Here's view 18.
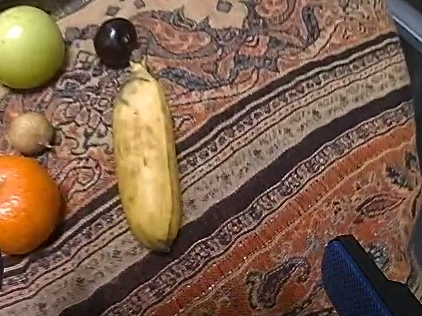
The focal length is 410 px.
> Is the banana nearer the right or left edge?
left
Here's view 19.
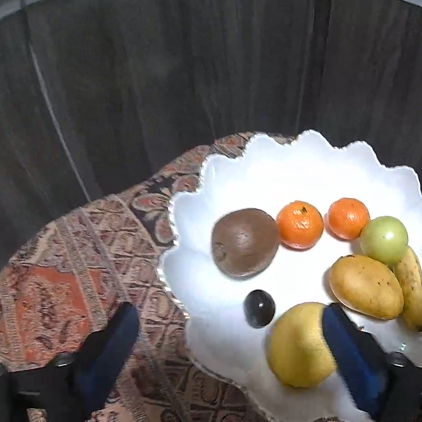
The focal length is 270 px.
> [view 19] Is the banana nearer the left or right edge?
right
